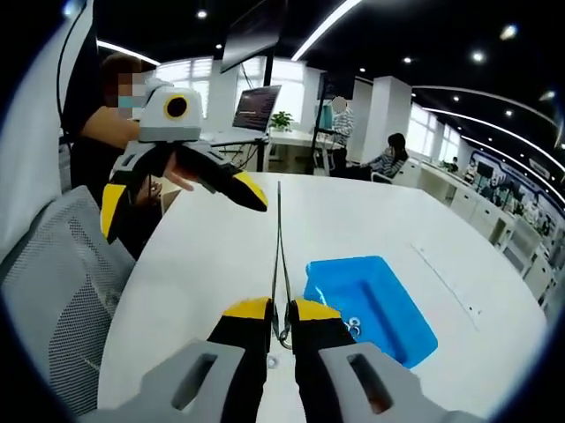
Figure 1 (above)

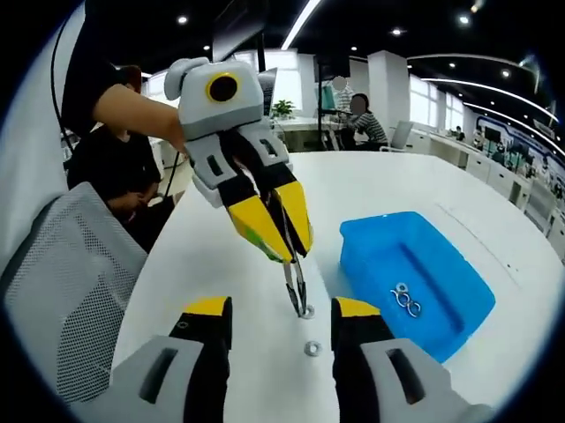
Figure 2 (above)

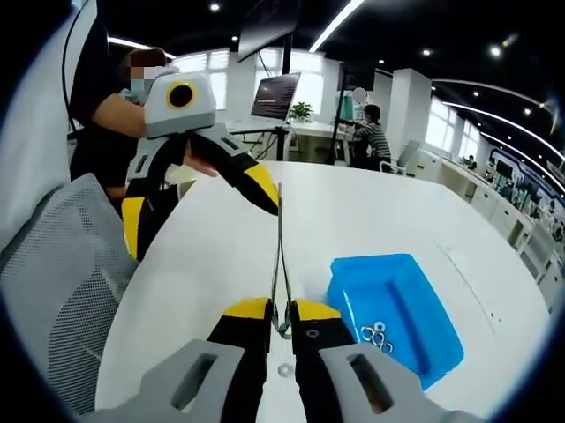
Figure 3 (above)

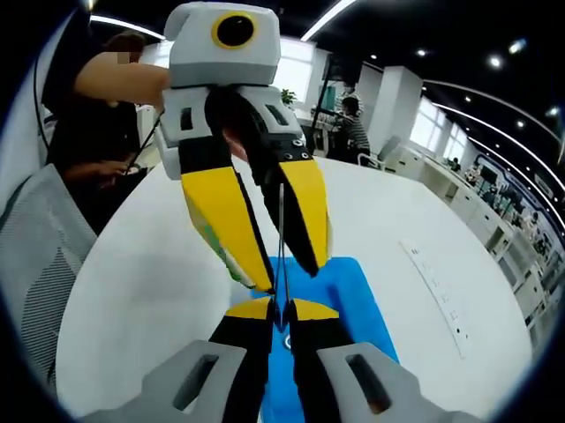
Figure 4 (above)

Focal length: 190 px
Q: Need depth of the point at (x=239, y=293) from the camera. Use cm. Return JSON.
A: {"result_cm": 19.6}
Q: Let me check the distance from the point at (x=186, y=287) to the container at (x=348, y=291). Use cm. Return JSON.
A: {"result_cm": 19.0}
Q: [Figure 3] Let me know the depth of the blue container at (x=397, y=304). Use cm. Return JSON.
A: {"result_cm": 19.2}
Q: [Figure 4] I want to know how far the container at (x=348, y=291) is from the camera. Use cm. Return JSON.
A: {"result_cm": 19.6}
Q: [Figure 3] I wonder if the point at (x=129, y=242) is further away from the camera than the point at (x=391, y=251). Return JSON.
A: {"result": false}
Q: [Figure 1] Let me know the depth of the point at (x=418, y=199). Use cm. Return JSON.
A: {"result_cm": 72.1}
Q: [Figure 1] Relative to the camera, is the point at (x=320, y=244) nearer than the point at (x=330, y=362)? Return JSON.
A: {"result": false}
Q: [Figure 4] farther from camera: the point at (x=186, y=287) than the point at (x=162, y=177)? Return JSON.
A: {"result": false}
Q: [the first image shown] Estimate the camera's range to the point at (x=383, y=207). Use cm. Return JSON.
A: {"result_cm": 54.9}
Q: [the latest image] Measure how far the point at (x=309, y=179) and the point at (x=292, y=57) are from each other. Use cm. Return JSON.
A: {"result_cm": 455.7}
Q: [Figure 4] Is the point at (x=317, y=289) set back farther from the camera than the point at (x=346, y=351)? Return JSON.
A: {"result": true}
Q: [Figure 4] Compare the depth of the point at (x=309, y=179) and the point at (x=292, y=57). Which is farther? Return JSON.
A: {"result": "point at (x=292, y=57)"}
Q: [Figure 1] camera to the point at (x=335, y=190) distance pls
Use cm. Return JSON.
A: {"result_cm": 61.6}
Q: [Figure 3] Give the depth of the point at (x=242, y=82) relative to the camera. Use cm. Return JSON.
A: {"result_cm": 339.4}
